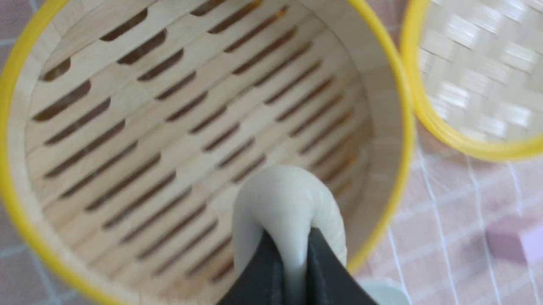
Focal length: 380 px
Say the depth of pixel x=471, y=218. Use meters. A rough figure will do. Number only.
0.32
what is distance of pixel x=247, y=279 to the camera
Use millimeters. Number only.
85
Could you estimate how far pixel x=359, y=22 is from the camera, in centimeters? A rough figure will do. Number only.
25
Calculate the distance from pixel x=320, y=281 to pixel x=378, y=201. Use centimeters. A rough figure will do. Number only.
19
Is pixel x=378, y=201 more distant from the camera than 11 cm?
Yep
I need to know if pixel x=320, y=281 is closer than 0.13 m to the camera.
Yep
